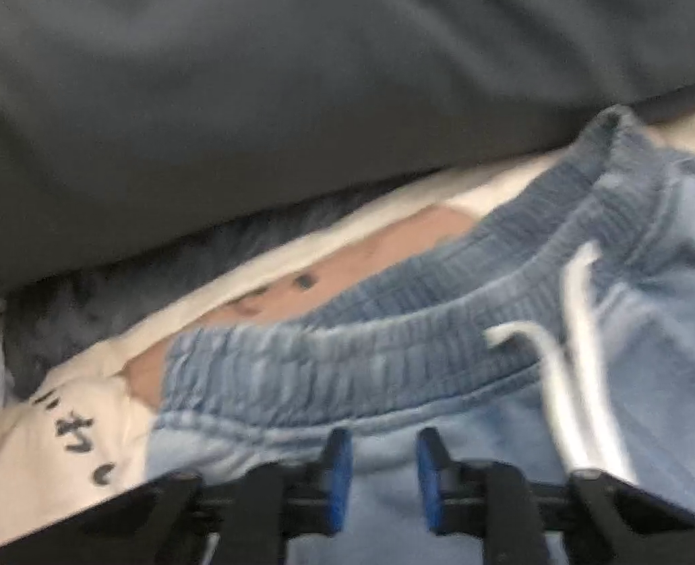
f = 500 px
What depth does the camera see the dark grey cushion located at (x=318, y=50) at? Tell me briefly.
=> Roughly 195 millimeters.
Say how far the dark grey cushion located at (x=318, y=50) is from the spot at pixel (x=625, y=439). Tell me briefly.
=> Around 211 millimeters, point to point.
which one is more distant the spot at pixel (x=625, y=439) or the spot at pixel (x=598, y=17)
Tell me briefly.
=> The spot at pixel (x=598, y=17) is the farther one.
From where the camera sits, does the spot at pixel (x=496, y=487) lie nearer than the spot at pixel (x=232, y=307)? Answer yes or no.
=> Yes.
